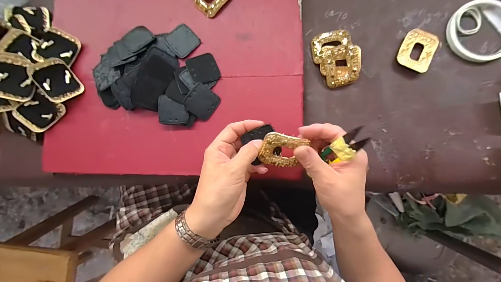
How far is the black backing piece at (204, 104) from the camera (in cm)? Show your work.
Opposite edges: (189, 92), (214, 111)
True span: about 4.7 cm
Span in pixels = sqrt((214 - 189)^2 + (111 - 92)^2) = 31 px
Focal length: about 210 px
Depth = focal length * true span / span in pixels = 210 * 4.7 / 31 = 31.8 cm
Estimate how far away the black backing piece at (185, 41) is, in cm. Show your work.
Opposite edges: (172, 30), (191, 52)
True span: about 4.4 cm
Span in pixels = sqrt((191 - 172)^2 + (52 - 30)^2) = 29 px
Depth = focal length * true span / span in pixels = 210 * 4.4 / 29 = 31.9 cm
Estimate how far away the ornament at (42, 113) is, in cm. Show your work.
Opposite edges: (31, 130), (62, 103)
True span: about 6.3 cm
Span in pixels = sqrt((62 - 31)^2 + (130 - 103)^2) = 41 px
Depth = focal length * true span / span in pixels = 210 * 6.3 / 41 = 32.3 cm
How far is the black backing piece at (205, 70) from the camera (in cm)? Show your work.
Opposite edges: (189, 73), (217, 64)
True span: about 4.4 cm
Span in pixels = sqrt((217 - 189)^2 + (73 - 64)^2) = 29 px
Depth = focal length * true span / span in pixels = 210 * 4.4 / 29 = 31.9 cm
